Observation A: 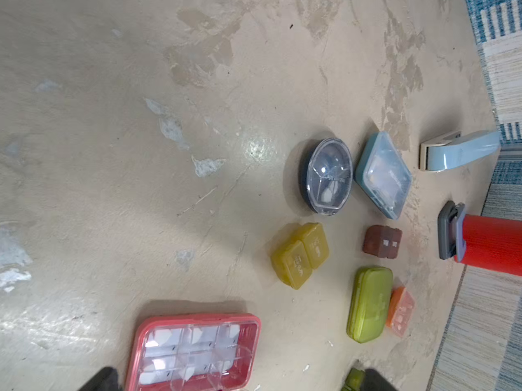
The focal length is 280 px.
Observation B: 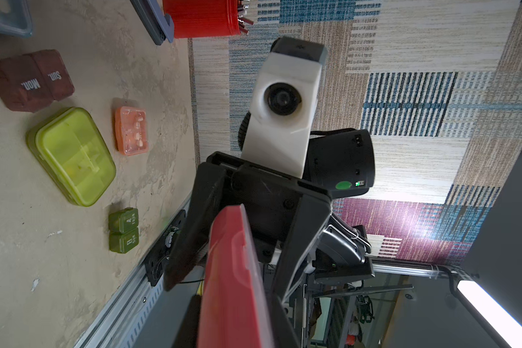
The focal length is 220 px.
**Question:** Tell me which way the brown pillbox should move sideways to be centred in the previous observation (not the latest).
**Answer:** Left.

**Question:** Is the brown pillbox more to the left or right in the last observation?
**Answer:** Left.

